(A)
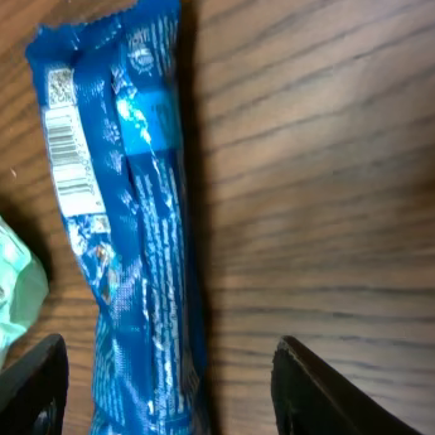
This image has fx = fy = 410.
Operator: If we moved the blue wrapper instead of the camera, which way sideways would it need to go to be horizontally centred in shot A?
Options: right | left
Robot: right
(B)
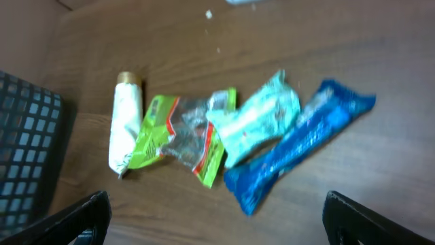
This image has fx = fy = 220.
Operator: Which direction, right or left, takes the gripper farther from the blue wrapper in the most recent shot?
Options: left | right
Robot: left
